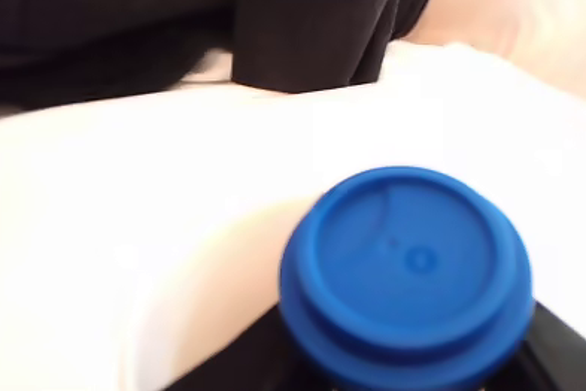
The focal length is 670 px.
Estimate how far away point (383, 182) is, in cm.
9.3
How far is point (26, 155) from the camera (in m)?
0.271
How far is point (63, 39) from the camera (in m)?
0.266
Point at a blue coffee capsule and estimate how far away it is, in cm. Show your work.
Position in the image: (406, 293)
Edge pixels: (296, 226), (497, 368)
Apparent size = √((497 - 296)² + (368 - 226)²) = 246 px
Actual size ≈ 3.0 cm
Distance = focal length · actual size / apparent size = 670 · 3.0 / 246 = 8.2 cm
